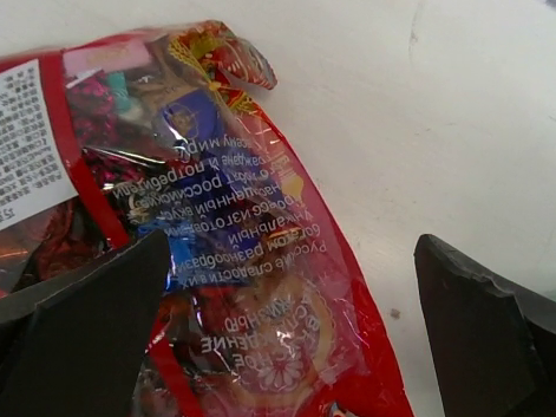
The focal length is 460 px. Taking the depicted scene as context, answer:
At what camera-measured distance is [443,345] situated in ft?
0.390

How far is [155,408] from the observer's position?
0.627 ft

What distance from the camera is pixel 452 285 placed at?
0.362ft

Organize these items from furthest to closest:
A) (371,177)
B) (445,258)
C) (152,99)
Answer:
(371,177) → (152,99) → (445,258)

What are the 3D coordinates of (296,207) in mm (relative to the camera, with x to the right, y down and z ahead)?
(8, -1, 186)

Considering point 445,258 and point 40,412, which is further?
point 445,258

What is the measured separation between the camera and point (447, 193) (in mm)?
260

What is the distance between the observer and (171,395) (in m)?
0.190

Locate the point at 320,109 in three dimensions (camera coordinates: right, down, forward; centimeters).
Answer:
(2.3, -5.5, 25.2)

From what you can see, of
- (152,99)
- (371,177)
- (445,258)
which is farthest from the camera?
(371,177)

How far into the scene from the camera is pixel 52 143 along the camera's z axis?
0.175 meters

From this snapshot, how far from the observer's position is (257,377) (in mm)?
194

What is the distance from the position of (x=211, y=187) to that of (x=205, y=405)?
0.293ft

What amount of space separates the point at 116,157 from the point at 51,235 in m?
0.040

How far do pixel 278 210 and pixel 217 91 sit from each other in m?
0.052

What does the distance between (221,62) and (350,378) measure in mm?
145

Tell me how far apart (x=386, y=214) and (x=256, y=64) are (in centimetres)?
10.8

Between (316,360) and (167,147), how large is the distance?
0.350 ft

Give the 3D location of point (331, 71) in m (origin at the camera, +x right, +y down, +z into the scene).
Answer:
(0.030, -0.076, 0.252)

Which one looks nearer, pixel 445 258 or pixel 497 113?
pixel 445 258

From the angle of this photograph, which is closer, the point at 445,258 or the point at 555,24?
the point at 445,258

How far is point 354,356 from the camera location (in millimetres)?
199

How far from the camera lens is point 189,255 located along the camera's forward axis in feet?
0.601
